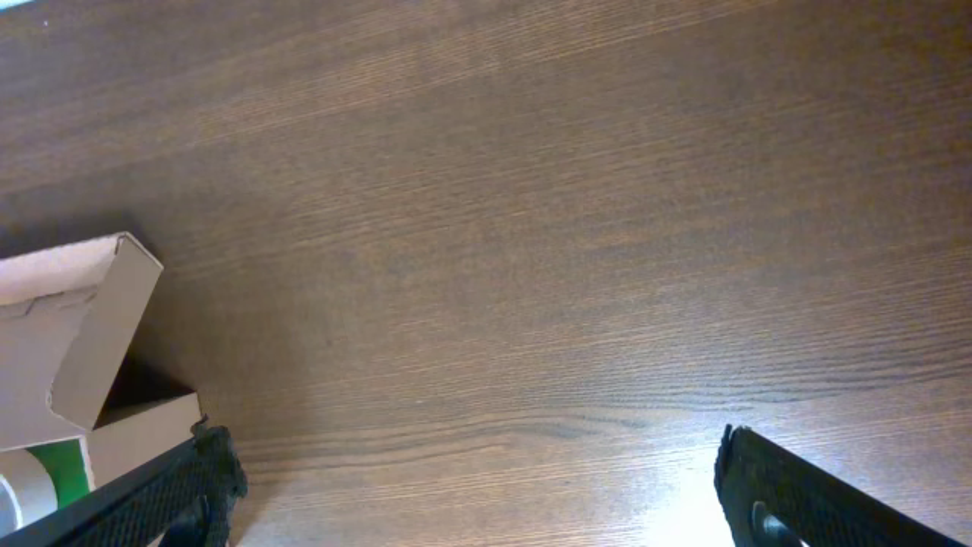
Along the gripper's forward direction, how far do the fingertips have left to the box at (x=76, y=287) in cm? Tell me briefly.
The box at (x=76, y=287) is 27.5 centimetres ahead.

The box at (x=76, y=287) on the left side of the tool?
Yes

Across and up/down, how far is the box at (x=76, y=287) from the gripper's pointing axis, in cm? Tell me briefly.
Shift 32.6 centimetres to the left and 10.2 centimetres down.

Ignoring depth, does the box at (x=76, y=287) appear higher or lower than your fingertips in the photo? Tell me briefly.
The box at (x=76, y=287) is higher in the photo.

